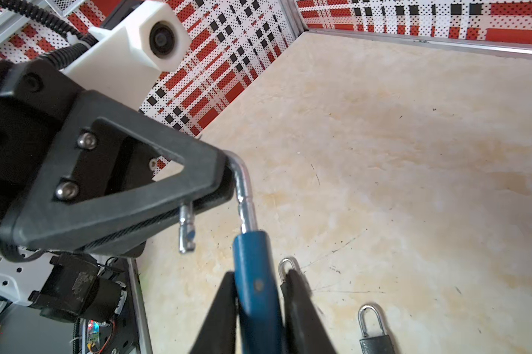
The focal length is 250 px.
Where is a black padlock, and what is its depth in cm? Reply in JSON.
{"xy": [379, 351], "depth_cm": 26.0}
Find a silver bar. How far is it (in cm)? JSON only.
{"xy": [521, 50], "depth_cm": 41.4}
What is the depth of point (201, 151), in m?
0.101
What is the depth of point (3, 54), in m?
0.506
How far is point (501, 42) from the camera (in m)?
0.447
